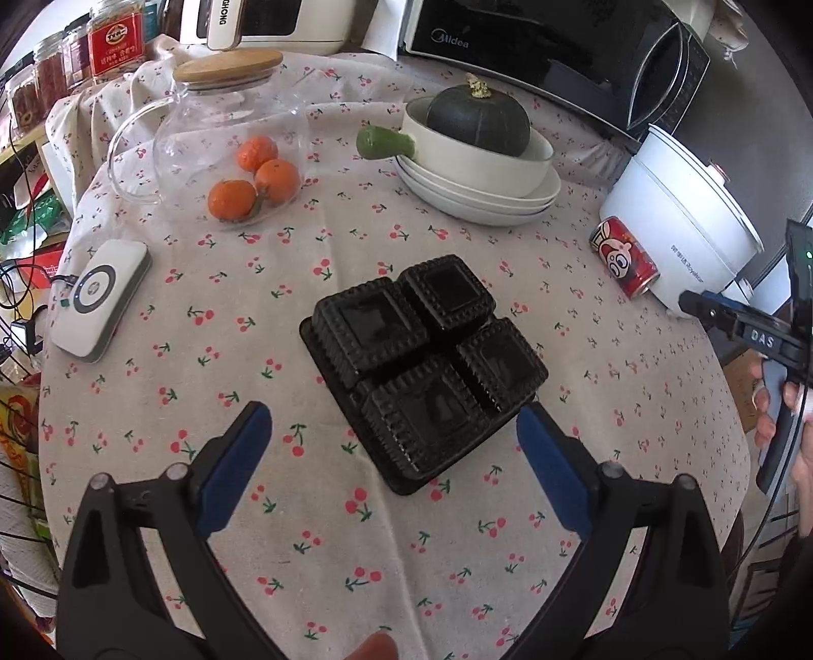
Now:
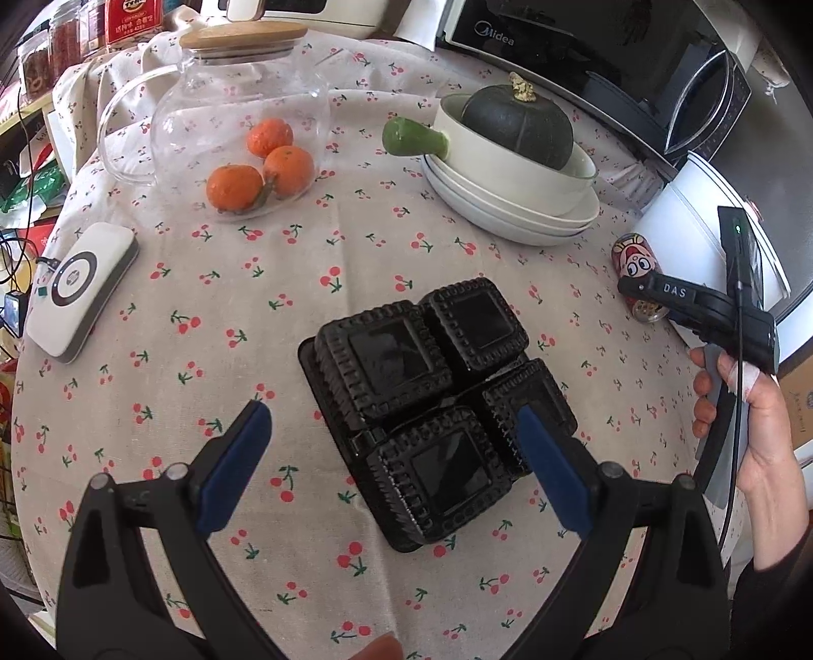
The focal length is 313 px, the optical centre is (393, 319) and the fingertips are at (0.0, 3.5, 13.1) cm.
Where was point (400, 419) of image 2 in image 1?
[388, 371]
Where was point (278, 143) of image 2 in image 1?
[266, 158]
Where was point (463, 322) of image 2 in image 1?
[434, 291]
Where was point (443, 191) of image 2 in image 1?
[415, 186]
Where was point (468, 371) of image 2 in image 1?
[442, 329]
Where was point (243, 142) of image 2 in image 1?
[233, 160]
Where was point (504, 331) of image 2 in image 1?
[472, 296]
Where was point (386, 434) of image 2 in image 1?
[376, 383]
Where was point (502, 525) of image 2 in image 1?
[492, 470]
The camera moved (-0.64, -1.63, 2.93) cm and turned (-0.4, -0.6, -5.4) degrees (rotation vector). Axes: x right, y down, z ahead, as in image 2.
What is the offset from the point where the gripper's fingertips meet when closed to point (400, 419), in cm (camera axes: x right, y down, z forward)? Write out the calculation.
In image 1: (388, 371)
Lens distortion: small
With the camera's turn undone = (388, 371) rotated by (0.4, 0.6, 5.4) degrees = (387, 368)
Parallax in y = 368 - 419 = -51 px
Pixels from centre = 368 - 319 = 49 px
Depth = (focal length · move down - pixels from centre · move ahead) / parallax = (313 · (-1.63) - 49 · 2.93) / (-51) = (-510.19 - 143.57) / (-51) = -653.76 / (-51) = 12.8 cm
Right of the camera = (x - centre x) · depth / focal length = (400 - 393) · 12.8 / 313 = 0.3 cm
Down from the camera = (y - centre y) · depth / focal length = (419 - 319) · 12.8 / 313 = 4.1 cm
From the fingertips = (right, down, depth) - fingertips = (0.3, 4.1, 12.8) - (0.0, 3.5, 13.1) = (0.3, 0.6, -0.3) cm
Between the fingers? yes
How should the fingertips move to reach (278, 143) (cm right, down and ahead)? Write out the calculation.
In image 1: (266, 158)
Lens distortion: too large to triangulate
Estimated depth ≈ 20.7 cm
Right of the camera ≈ -9.1 cm
Down from the camera ≈ -14.0 cm
From the fingertips = (right, down, depth) - fingertips = (-9.1, -14.0, 20.7) - (0.0, 3.5, 13.1) = (-9.1, -17.5, 7.6) cm
Between the fingers? no
